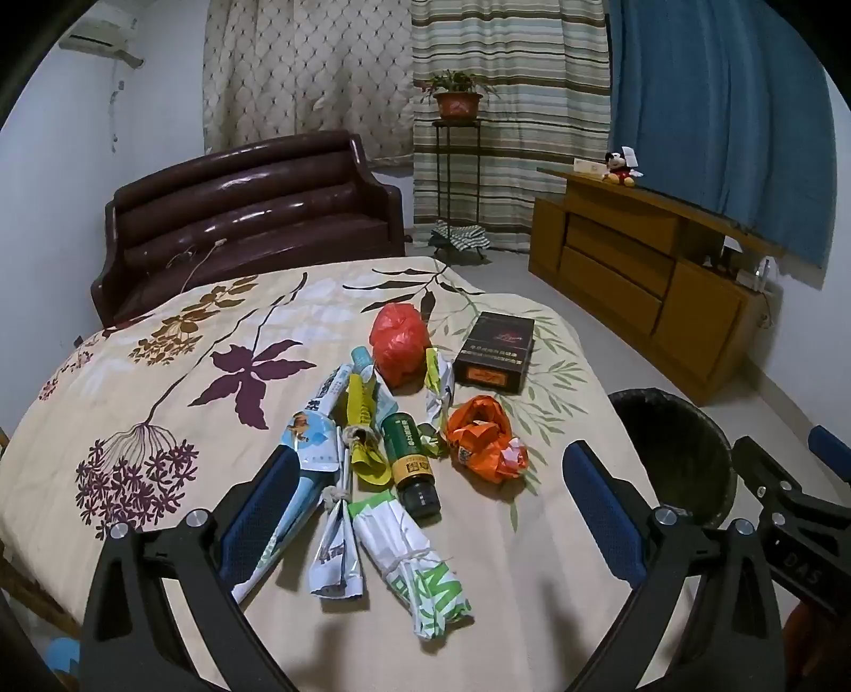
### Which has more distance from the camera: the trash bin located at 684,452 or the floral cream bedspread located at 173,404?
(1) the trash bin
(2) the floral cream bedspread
1

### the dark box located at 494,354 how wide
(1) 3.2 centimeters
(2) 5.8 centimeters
2

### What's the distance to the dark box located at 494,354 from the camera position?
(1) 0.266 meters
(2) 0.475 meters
1

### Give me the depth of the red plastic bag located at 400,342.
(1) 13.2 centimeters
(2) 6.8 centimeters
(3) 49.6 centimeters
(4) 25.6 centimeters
4

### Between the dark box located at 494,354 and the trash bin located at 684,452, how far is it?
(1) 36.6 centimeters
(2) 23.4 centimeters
1

